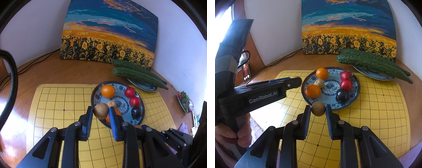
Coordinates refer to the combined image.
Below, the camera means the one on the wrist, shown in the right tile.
**Question:** is the dark plum @ (342, 95) thinner than 0.04 m across
**Answer:** Yes

**Question:** What's the camera's distance to the sunflower painting @ (348, 28) (m)?
**Answer:** Roughly 0.265 m.

**Question:** Please compute the straight-line distance between the dark plum @ (342, 95) and the sunflower painting @ (348, 28). Use m.
**Answer:** About 0.310 m apart.

